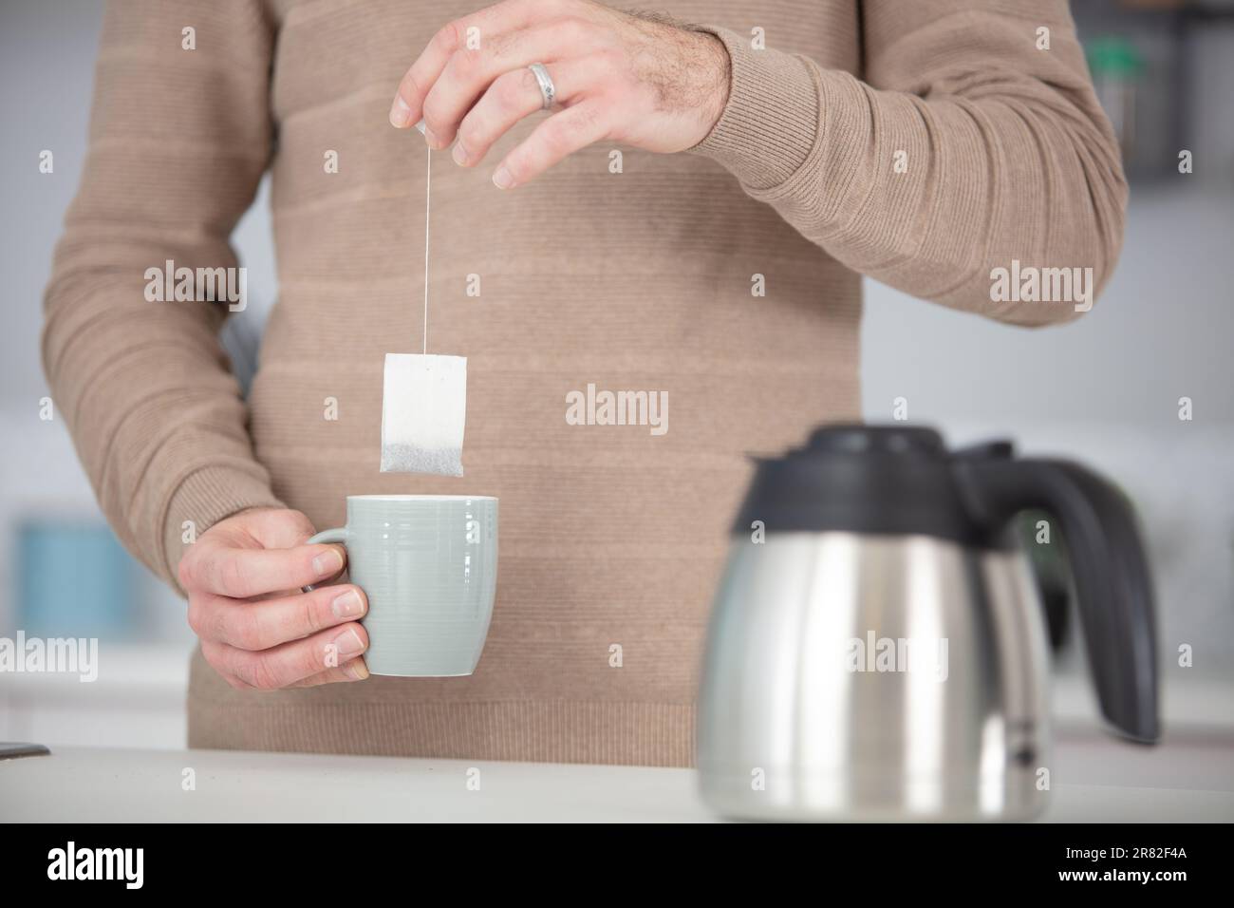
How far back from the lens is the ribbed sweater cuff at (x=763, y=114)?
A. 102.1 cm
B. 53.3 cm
A
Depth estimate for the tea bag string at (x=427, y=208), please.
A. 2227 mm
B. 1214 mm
B
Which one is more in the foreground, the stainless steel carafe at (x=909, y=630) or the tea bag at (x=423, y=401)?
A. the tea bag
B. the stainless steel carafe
B
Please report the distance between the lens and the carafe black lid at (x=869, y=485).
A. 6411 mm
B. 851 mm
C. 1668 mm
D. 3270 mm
B
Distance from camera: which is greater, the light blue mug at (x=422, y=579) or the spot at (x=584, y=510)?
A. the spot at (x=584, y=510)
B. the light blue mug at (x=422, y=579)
A
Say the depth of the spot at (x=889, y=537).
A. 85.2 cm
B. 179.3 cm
A
